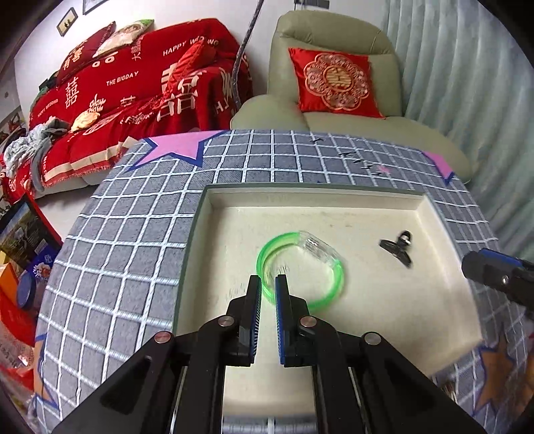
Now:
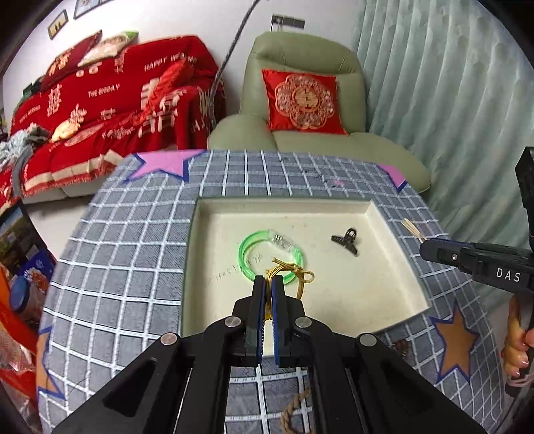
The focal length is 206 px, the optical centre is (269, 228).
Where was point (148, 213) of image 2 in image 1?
[150, 205]
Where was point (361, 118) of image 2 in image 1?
[397, 101]
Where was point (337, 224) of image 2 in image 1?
[385, 224]
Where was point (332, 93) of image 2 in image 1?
[366, 73]
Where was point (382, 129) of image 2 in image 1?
[419, 114]
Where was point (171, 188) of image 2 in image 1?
[181, 175]
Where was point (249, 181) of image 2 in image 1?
[276, 165]
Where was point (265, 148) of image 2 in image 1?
[296, 128]
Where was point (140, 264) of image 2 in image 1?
[135, 270]
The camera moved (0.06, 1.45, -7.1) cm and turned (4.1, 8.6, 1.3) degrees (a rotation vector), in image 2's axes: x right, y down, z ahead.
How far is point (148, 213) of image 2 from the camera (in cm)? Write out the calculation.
Match in image 1: (150, 205)
Lens distortion: too large to triangulate
Depth by eye ≈ 28.8 cm
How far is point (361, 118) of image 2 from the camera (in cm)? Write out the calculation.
Match in image 1: (397, 101)
Lens distortion: too large to triangulate
Depth by eye ≈ 104.1 cm
